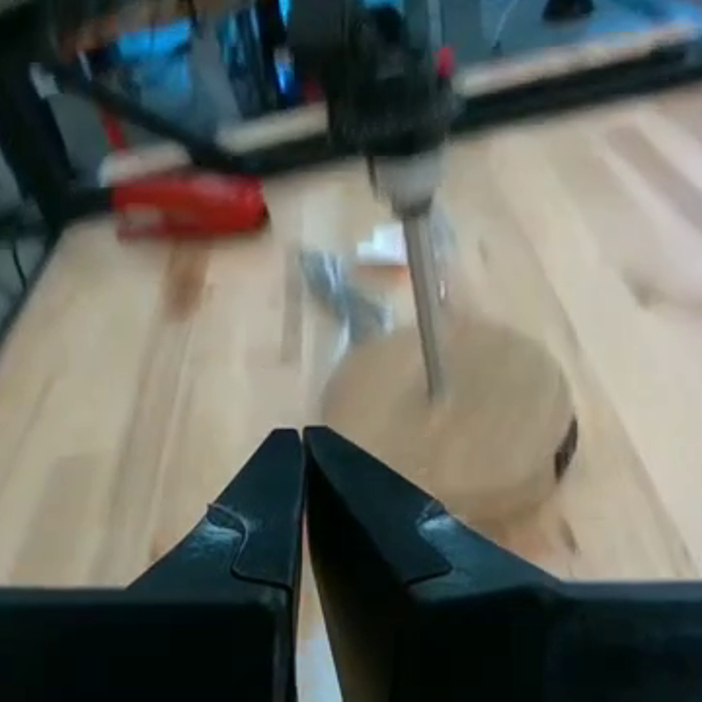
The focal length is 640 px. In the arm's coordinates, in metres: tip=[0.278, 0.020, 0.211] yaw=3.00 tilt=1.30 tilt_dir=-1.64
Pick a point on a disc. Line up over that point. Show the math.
Disc: pixel (478, 445)
Going straight down, the gripper lands: below the image
Offset right in the image: about 0.055 m
Offset up in the image: about 0.156 m
Image right, in the arm's axes = (cos(yaw), sin(yaw)) = (cos(3.00), sin(3.00)) = (-0.990, 0.141)
Image up, in the arm's axes = (-sin(yaw), cos(yaw)) = (-0.141, -0.990)
Move = offset right * image right + offset up * image up = 0.055 * (-0.990, 0.141) + 0.156 * (-0.141, -0.990) = (-0.076, -0.147) m
Goal = tip + move = (0.278, 0.020) + (-0.076, -0.147) = (0.202, -0.127) m
Length of the move = sqrt((-0.076)^2 + (-0.147)^2) = 0.165 m
Lined up already (within 0.02 m)? 0.165 >= 0.02, so no
